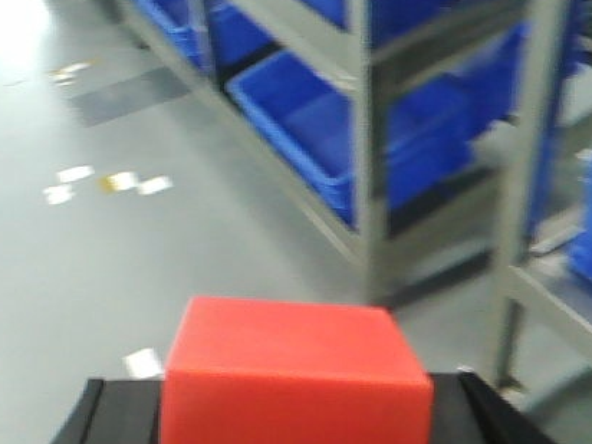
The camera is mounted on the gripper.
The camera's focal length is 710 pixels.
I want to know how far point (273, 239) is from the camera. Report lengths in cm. Roughly 156.1 centimeters
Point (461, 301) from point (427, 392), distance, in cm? Roughly 135.4 centimeters
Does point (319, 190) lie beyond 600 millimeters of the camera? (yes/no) Yes
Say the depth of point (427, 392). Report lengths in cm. Roughly 9.2 centimeters
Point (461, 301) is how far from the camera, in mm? Roughly 1403 millimeters
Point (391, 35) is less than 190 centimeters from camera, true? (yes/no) Yes
